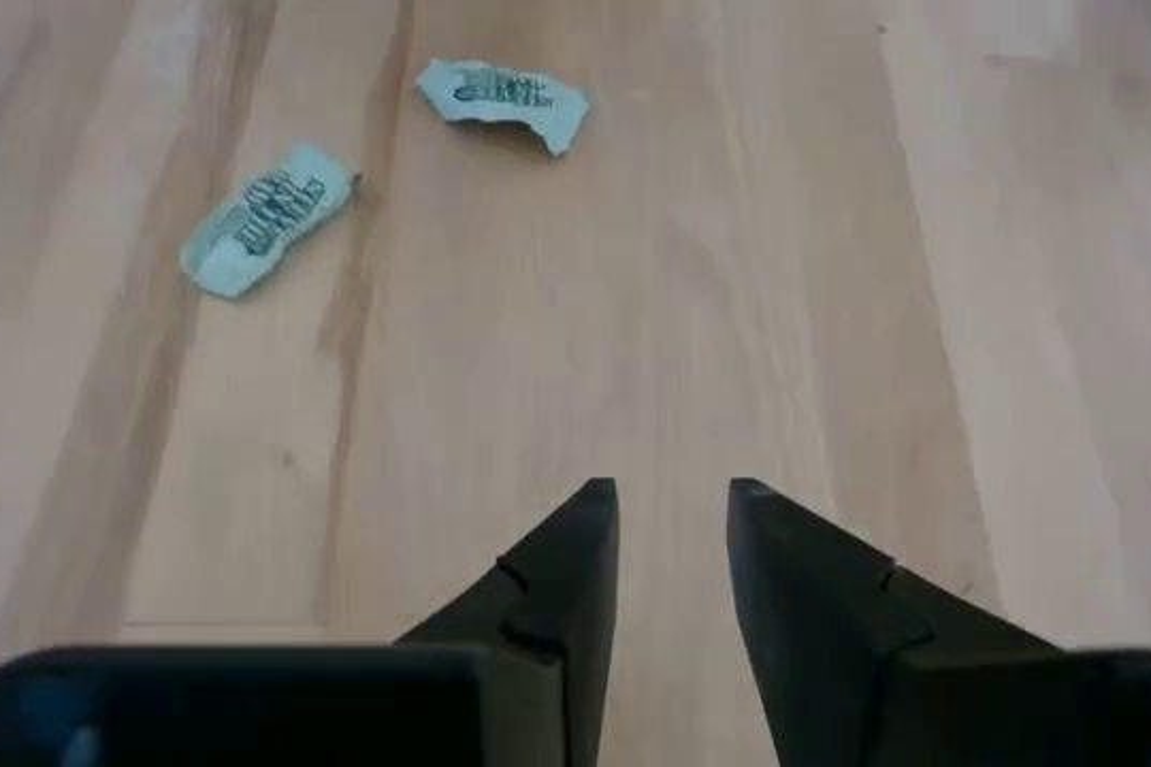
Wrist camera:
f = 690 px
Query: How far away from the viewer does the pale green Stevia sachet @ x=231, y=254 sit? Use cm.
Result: 19.8 cm.
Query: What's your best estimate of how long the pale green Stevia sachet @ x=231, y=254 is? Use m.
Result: 0.055 m.
